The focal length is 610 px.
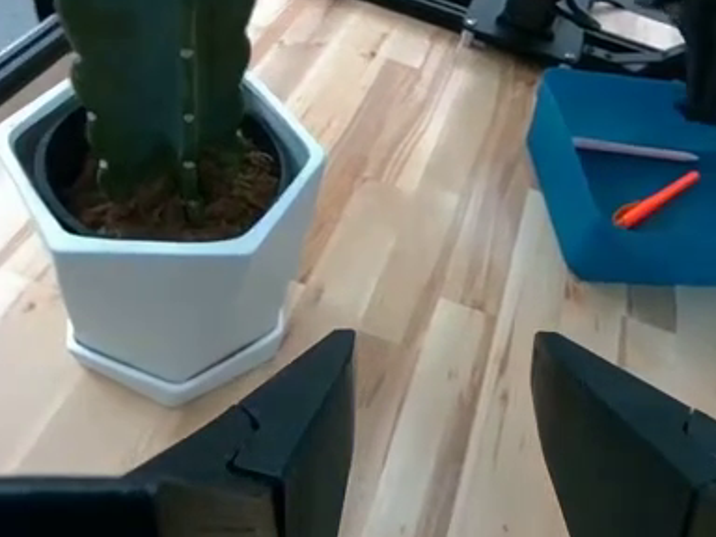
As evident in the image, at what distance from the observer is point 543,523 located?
340 millimetres

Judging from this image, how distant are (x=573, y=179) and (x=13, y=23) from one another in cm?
205.0

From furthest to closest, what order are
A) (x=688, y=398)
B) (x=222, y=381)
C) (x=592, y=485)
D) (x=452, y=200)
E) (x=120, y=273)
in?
(x=452, y=200) → (x=688, y=398) → (x=222, y=381) → (x=120, y=273) → (x=592, y=485)

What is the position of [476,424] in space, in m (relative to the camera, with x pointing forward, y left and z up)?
(0.371, -0.074, -0.096)

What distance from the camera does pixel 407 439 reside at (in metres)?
0.360

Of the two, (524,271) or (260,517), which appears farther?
(524,271)

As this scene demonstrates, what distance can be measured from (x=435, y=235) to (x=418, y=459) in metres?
0.176

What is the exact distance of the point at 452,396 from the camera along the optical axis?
38.1 centimetres

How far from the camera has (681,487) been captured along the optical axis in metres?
0.060

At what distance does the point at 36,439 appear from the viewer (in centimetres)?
33.3

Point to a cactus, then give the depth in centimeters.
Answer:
[153,56], 21.5 centimeters

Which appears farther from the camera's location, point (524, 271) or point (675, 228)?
point (675, 228)

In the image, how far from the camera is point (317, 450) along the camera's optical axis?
0.239 feet

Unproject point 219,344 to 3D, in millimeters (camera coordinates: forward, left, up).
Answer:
(326, 73, -40)

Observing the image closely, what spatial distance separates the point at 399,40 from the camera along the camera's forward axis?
2.036 feet

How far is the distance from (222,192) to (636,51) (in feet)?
1.782

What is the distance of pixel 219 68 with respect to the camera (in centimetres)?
23.3

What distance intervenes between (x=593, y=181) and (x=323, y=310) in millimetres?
286
